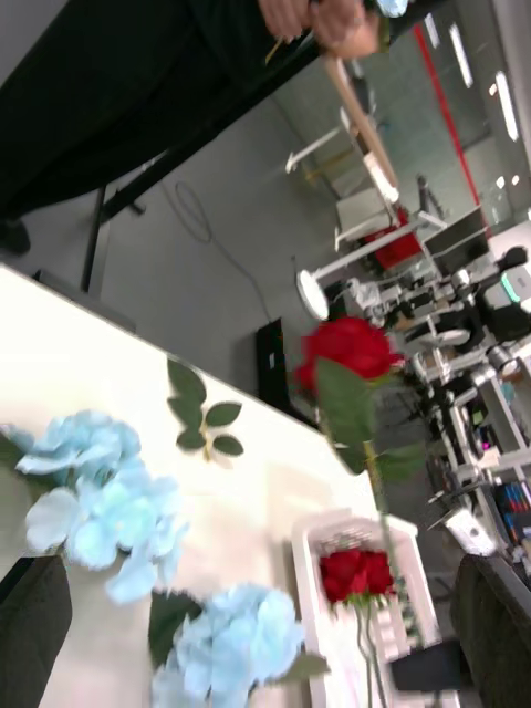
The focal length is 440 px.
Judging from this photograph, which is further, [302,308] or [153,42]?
[302,308]

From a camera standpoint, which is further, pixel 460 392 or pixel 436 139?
pixel 436 139

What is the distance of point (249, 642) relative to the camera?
37.4 cm

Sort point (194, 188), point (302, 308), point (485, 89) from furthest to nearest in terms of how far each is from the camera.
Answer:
point (485, 89)
point (302, 308)
point (194, 188)

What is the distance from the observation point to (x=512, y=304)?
6.472ft

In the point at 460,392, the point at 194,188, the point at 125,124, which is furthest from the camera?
the point at 194,188

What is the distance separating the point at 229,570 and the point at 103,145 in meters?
0.991

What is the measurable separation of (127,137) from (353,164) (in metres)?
5.322

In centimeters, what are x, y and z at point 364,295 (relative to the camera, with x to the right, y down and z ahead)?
(109.6, -63.2, 469.7)

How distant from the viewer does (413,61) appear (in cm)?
515.8

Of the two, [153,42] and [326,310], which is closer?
[153,42]

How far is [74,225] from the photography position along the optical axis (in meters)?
1.629

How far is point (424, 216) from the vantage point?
3.384m

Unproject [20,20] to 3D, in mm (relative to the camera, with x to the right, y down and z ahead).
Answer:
(-988, -1362, 1750)

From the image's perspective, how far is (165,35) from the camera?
2.581 ft

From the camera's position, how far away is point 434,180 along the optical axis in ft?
18.729

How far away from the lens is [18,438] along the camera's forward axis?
0.307 metres

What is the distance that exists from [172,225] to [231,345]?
2.297ft

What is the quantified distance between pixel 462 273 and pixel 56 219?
1.969 m

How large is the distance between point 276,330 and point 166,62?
1729mm

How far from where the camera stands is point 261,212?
3.525 meters

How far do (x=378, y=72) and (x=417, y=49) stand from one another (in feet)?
1.566

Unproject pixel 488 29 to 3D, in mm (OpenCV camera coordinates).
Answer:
(2521, -3646, 4807)
